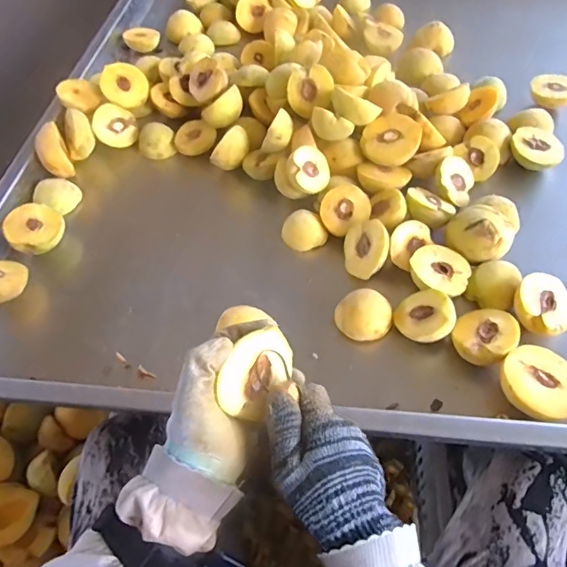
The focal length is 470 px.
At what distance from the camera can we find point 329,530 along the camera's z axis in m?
0.30

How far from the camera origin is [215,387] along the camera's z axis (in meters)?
0.34

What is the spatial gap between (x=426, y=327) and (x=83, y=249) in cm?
48.2

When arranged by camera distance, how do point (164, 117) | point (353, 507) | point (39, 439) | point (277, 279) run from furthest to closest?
1. point (164, 117)
2. point (39, 439)
3. point (277, 279)
4. point (353, 507)

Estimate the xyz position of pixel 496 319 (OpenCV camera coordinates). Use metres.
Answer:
(0.236, 0.040, 0.504)

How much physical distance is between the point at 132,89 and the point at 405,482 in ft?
2.60

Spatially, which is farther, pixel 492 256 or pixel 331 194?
pixel 331 194

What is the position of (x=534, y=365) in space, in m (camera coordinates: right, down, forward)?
(0.256, 0.084, 0.462)

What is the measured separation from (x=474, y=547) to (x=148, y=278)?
0.48 m

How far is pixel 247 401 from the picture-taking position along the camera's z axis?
36.1cm

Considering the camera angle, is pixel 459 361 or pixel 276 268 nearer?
pixel 459 361

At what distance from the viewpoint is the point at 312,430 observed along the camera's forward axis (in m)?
0.33

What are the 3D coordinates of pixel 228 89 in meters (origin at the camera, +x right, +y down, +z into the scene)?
(-0.083, -0.296, 0.730)

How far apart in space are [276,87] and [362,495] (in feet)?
1.99

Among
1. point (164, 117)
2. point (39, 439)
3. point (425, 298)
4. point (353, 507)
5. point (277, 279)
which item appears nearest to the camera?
point (353, 507)

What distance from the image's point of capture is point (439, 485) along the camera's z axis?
56.1 centimetres

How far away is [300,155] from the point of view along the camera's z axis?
2.057ft

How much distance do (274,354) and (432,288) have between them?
0.24 m

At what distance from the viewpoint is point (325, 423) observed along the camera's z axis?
331 mm

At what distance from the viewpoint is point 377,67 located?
747 mm

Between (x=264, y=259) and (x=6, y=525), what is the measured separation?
19.70 inches

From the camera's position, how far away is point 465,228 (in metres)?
0.56

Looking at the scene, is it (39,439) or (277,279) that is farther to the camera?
(39,439)
